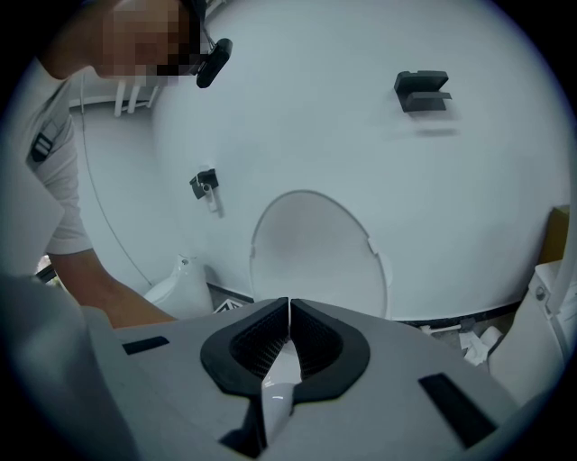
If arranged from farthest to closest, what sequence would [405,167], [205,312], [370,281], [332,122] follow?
1. [205,312]
2. [332,122]
3. [405,167]
4. [370,281]

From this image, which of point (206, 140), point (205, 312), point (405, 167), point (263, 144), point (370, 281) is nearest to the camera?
point (370, 281)

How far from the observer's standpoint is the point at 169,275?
3.914 feet

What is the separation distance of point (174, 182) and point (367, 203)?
60.03 inches

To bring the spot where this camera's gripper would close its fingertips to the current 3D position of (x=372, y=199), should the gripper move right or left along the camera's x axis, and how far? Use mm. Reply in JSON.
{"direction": "right", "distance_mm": 296}

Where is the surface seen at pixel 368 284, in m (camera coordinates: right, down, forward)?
(0.155, 0.103, 0.242)

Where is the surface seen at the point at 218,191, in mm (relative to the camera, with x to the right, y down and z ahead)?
(-452, -261, 771)

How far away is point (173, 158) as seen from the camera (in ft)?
2.93

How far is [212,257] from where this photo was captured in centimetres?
112.6

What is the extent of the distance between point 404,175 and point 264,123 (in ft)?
1.90

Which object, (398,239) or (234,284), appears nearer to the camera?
(398,239)

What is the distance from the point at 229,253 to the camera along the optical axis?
37.92 inches

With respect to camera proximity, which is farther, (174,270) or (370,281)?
(174,270)

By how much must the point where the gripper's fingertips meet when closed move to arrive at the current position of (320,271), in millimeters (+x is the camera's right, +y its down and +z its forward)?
(73, 34, 190)

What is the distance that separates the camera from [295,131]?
45.5cm

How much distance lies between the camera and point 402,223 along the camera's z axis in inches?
16.10

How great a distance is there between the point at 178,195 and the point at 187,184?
284 millimetres

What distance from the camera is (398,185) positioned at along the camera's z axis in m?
0.37

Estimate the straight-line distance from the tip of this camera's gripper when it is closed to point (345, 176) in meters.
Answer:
0.47

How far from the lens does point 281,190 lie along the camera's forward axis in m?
0.58

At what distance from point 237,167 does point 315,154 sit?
415mm

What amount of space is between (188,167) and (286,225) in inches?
41.17

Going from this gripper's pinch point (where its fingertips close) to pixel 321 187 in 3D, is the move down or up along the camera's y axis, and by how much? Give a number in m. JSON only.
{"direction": "up", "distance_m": 0.228}

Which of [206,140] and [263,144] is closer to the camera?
[263,144]

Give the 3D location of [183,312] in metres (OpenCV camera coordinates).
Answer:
(-0.839, 0.626, 0.804)

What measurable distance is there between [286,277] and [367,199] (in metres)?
0.38

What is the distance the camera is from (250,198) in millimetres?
680
